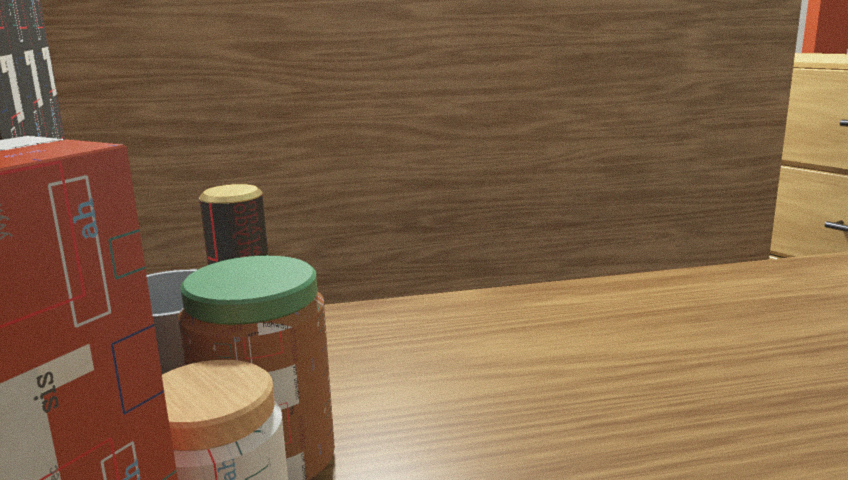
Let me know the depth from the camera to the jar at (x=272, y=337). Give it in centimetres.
39.0cm
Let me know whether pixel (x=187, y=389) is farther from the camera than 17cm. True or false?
True
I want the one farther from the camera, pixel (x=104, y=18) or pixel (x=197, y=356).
Pixel (x=104, y=18)
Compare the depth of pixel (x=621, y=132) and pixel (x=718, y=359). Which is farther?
Pixel (x=621, y=132)
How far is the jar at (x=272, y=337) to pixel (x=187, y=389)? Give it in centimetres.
6.0cm
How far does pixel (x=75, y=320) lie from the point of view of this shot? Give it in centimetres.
24.1cm
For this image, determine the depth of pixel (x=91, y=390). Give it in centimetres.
25.1cm
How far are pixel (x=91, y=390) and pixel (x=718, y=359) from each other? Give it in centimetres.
48.4cm
